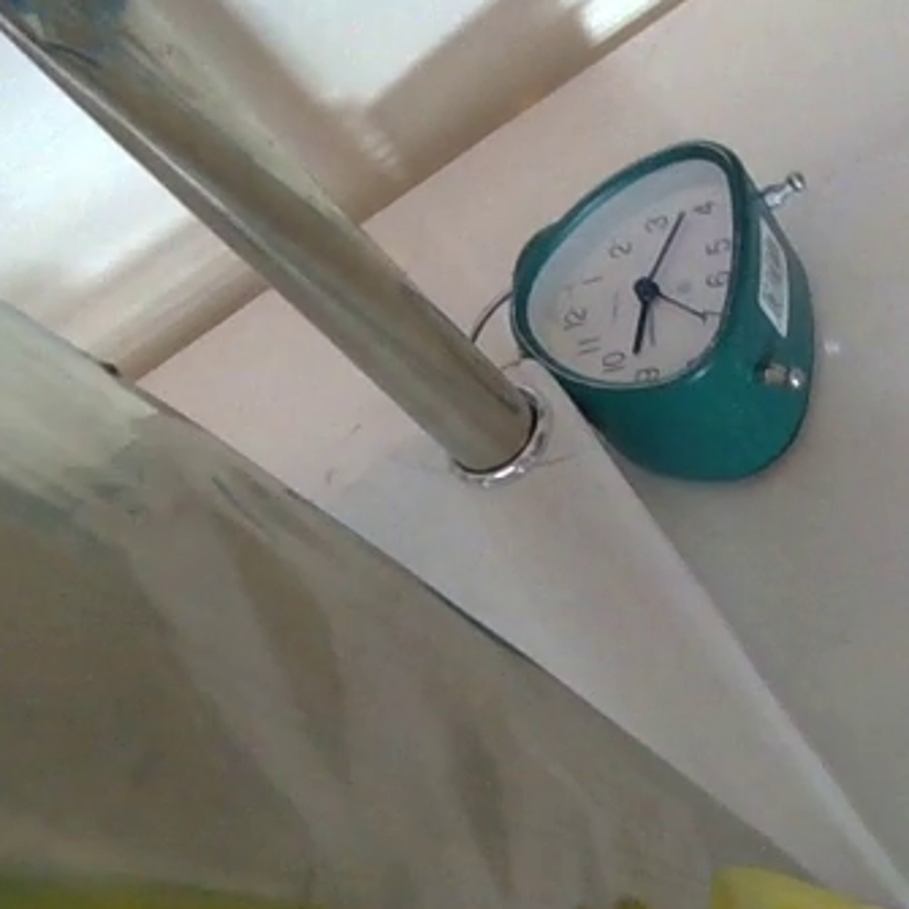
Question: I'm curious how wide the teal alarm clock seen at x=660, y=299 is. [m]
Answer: 0.078 m

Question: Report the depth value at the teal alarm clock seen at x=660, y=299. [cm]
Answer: 29.5 cm

